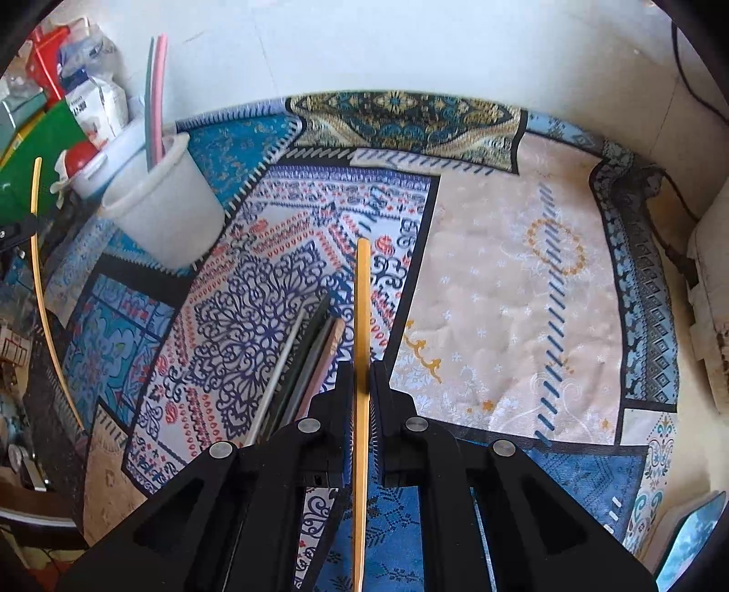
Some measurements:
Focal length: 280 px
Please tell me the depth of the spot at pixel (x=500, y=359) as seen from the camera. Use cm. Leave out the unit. 15.1
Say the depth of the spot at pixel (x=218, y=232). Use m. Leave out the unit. 0.228
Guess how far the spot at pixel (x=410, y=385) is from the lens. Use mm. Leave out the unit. 153
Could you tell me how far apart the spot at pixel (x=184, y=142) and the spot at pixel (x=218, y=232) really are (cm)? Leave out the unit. 8.9
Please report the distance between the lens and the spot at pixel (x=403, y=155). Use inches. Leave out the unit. 9.6
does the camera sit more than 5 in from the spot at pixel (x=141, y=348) yes
